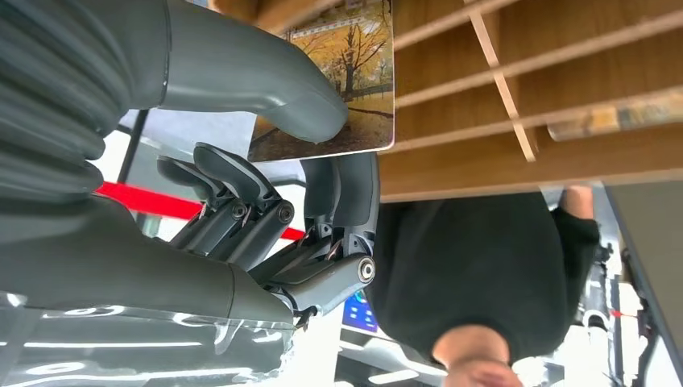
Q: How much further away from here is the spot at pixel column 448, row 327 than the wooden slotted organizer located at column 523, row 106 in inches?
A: 20.9
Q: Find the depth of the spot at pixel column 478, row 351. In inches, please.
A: 24.6
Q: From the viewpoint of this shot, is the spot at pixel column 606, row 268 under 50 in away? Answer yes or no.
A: No
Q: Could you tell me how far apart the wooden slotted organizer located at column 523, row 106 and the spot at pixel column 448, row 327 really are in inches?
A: 24.3
